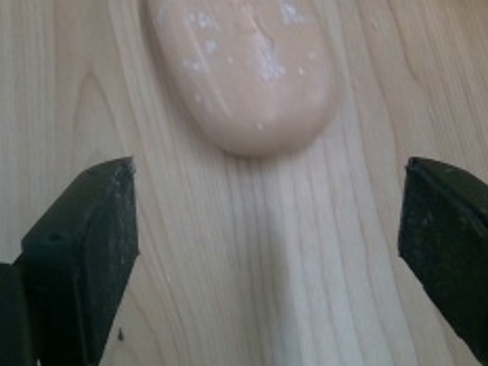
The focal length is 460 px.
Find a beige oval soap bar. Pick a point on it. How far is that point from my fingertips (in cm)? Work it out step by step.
Where the fingertips would meet: at (269, 193), depth ≈ 11.2 cm
Beige oval soap bar: at (239, 30), depth ≈ 15.3 cm
Ahead = object depth − fingertip depth = 15.3 − 11.2 = 4.1 cm
Right of the fingertips ≈ -0.7 cm
Down from the fingertips ≈ -5.3 cm
Straight-line distance = √(ahead² + right² + down²) = √(4.1² + (-0.7)² + (-5.3)²) = 6.7 cm
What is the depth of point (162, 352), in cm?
15.1
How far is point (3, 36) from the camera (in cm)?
17.2
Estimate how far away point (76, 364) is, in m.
0.07
